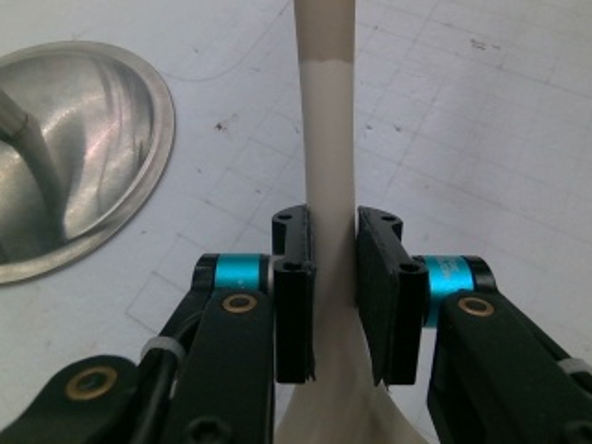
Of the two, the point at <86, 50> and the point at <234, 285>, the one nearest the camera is the point at <234, 285>.
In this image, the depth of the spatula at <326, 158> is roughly 3.7 inches.
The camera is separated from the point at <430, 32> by 8.8 inches.
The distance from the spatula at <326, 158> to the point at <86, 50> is 8.1 inches.
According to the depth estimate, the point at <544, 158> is 7.2 inches from the camera.
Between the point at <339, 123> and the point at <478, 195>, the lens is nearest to the point at <339, 123>.
